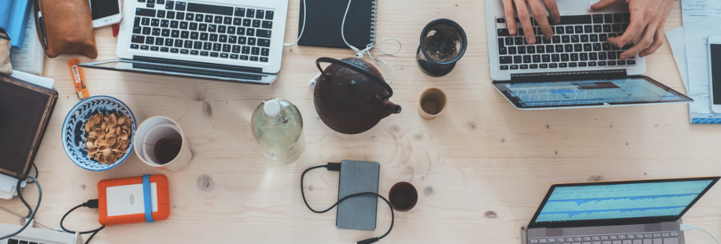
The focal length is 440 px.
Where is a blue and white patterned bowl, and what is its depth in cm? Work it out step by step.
Position in the image: (79, 133)
Endpoints: (75, 163), (109, 96)
Size in pixels = √((109 − 75)² + (163 − 96)²) = 75 px
Actual size ≈ 14.4 cm
Distance = focal length × actual size / size in pixels = 440 × 14.4 / 75 = 84.5 cm
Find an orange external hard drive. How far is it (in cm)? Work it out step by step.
Position in the image: (133, 200)
Endpoints: (98, 204), (168, 196)
Size in pixels = √((168 − 98)² + (204 − 196)²) = 70 px
Actual size ≈ 14.1 cm
Distance = focal length × actual size / size in pixels = 440 × 14.1 / 70 = 88.6 cm
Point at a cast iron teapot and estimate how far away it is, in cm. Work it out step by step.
Position in the image: (352, 96)
Endpoints: (316, 64), (387, 116)
Size in pixels = √((387 − 316)² + (116 − 64)²) = 88 px
Actual size ≈ 14.2 cm
Distance = focal length × actual size / size in pixels = 440 × 14.2 / 88 = 71.0 cm
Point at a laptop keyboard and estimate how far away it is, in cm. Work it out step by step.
Position in the image: (565, 44)
Endpoints: (499, 50), (632, 44)
Size in pixels = √((632 − 499)² + (50 − 44)²) = 133 px
Actual size ≈ 27.5 cm
Distance = focal length × actual size / size in pixels = 440 × 27.5 / 133 = 91.0 cm
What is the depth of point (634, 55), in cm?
89.9
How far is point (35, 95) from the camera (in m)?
0.865
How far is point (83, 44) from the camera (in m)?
0.877
